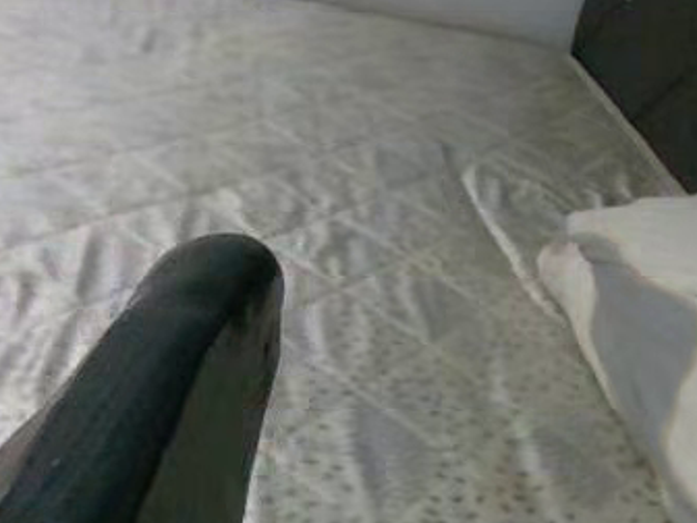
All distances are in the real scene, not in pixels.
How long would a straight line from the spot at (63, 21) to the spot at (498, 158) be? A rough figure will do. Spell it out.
Fifty-seven centimetres
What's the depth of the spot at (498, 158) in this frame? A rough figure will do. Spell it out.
One hundred five centimetres
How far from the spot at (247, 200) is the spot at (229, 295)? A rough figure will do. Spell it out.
Seventy-seven centimetres
